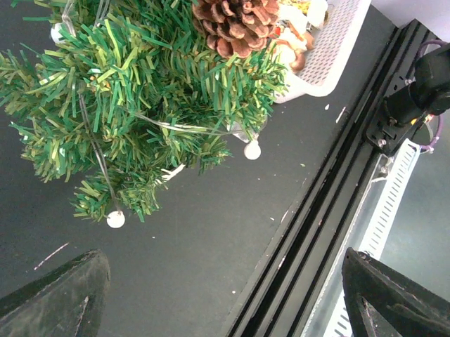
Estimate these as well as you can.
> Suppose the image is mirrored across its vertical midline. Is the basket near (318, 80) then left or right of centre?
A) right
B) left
B
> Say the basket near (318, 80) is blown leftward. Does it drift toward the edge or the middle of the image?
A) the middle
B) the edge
A
